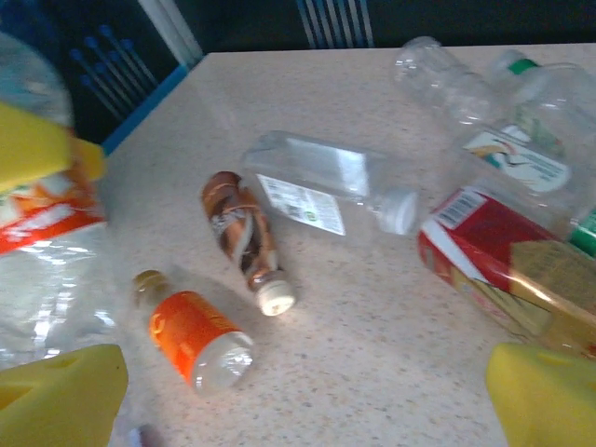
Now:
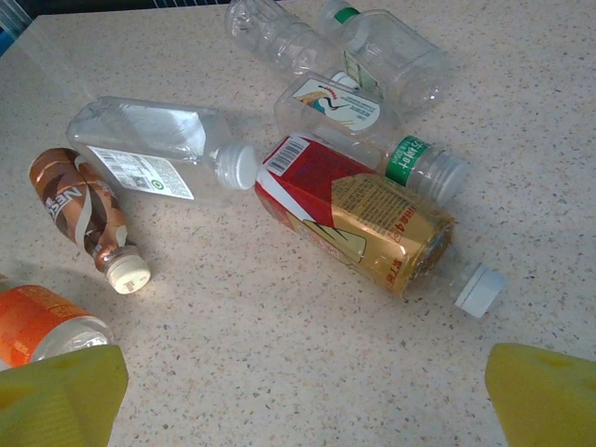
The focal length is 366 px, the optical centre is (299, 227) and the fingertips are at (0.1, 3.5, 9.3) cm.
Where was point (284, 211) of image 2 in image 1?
[448, 265]
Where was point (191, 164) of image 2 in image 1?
[354, 204]
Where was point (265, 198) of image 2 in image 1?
[428, 249]
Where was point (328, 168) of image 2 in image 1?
[506, 228]
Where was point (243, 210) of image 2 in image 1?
[391, 254]
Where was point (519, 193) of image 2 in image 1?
out of view
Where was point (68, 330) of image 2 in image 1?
[225, 342]
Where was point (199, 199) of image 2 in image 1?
[349, 236]
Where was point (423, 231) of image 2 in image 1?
out of view
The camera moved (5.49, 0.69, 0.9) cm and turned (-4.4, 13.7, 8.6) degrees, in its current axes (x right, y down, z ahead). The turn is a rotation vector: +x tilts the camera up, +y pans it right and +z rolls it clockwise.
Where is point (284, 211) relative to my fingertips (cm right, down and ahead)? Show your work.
In image 1: (448, 265)
Lens distortion: small
Corrected for the turn = (448, 265) rotated by (4.4, -13.7, -8.6) degrees = (355, 220)
Disparity in x = 355 − 284 = 71 px
Pixels from centre = 355 − 299 = 56 px
Depth = (focal length × move right − pixels from centre × move ahead) / disparity = (366 × 5.49 − 56 × 0.9) / 71 = (2009.34 − 50.4) / 71 = 1958.94 / 71 = 27.6 cm
Right of the camera = (x − centre x) × depth / focal length = (284 − 299) × 27.6 / 366 = -1.1 cm
Down from the camera = (y − centre y) × depth / focal length = (211 − 227) × 27.6 / 366 = -1.2 cm
From the fingertips = (right, down, depth) − fingertips = (-1.1, -1.2, 27.6) − (0.1, 3.5, 9.3) = (-1.2, -4.7, 18.3) cm
Would closing now pinch that exact spot? no
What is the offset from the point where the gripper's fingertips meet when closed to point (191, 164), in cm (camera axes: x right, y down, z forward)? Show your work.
In image 1: (354, 204)
Lens distortion: small
Corrected for the turn = (354, 204) rotated by (4.4, -13.7, -8.6) degrees = (260, 174)
Disparity in x = 260 − 191 = 69 px
Pixels from centre = 260 − 299 = -39 px
Depth = (focal length × move right − pixels from centre × move ahead) / disparity = (366 × 5.49 − (-39) × 0.9) / 69 = (2009.34 − (-35.1)) / 69 = 2044.44 / 69 = 29.6 cm
Right of the camera = (x − centre x) × depth / focal length = (191 − 299) × 29.6 / 366 = -8.7 cm
Down from the camera = (y − centre y) × depth / focal length = (164 − 227) × 29.6 / 366 = -5.1 cm
From the fingertips = (right, down, depth) − fingertips = (-8.7, -5.1, 29.6) − (0.1, 3.5, 9.3) = (-8.8, -8.6, 20.3) cm
Would closing now pinch that exact spot? no
